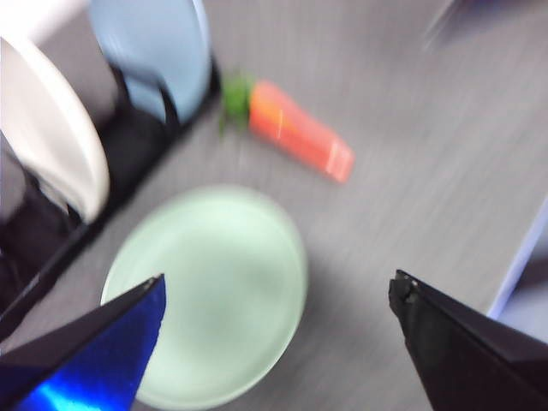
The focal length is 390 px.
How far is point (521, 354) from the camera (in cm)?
7.9
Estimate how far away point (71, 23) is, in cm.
66.7
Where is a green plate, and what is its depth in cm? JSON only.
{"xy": [227, 250], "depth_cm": 41.0}
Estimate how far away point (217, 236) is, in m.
0.413
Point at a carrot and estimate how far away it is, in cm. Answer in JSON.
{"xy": [258, 106], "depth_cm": 45.0}
